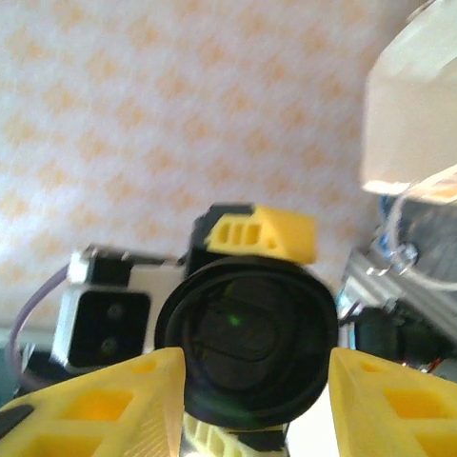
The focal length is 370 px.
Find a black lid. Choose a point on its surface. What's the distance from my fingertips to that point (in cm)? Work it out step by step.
Where the fingertips would meet: pixel (258, 365), depth: about 9.3 cm
Black lid: pixel (251, 321), depth: about 17.4 cm
Forward = object depth - fingertip depth = 17.4 - 9.3 = 8.1 cm
Right of the fingertips: about -0.3 cm
Down from the fingertips: about 1.0 cm
Straight-line distance = sqrt(forward^2 + right^2 + down^2) = sqrt(8.1^2 + (-0.3)^2 + 1.0^2) = 8.2 cm
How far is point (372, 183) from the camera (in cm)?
32.2
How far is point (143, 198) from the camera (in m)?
0.739
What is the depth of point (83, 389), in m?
0.070
